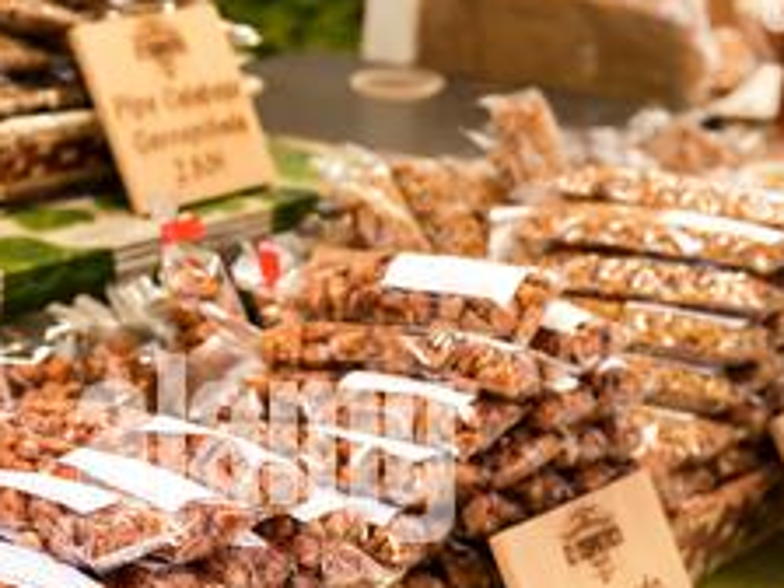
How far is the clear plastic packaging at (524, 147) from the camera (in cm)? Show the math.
Edge pixels: (502, 92), (543, 183)
True span ≈ 10.6 cm
Apparent span = √((543 - 502)² + (183 - 92)²) = 100 px
Focal length ≈ 2020 px
Depth = focal length · true span / apparent span = 2020 · 10.6 / 100 = 214.1 cm
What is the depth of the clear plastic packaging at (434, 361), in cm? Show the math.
Edge pixels: (262, 336), (568, 376)
True span ≈ 23.8 cm
Apparent span = √((568 - 262)² + (376 - 336)²) = 309 px
Depth = focal length · true span / apparent span = 2020 · 23.8 / 309 = 155.6 cm
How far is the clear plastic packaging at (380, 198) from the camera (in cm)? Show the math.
Edge pixels: (336, 146), (393, 251)
True span ≈ 11.5 cm
Apparent span = √((393 - 336)² + (251 - 146)²) = 119 px
Depth = focal length · true span / apparent span = 2020 · 11.5 / 119 = 195.2 cm
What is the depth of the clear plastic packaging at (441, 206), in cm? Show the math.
Edge pixels: (398, 193), (505, 193)
True span ≈ 10.6 cm
Apparent span = 505 - 398 = 107 px
Depth = focal length · true span / apparent span = 2020 · 10.6 / 107 = 200.1 cm
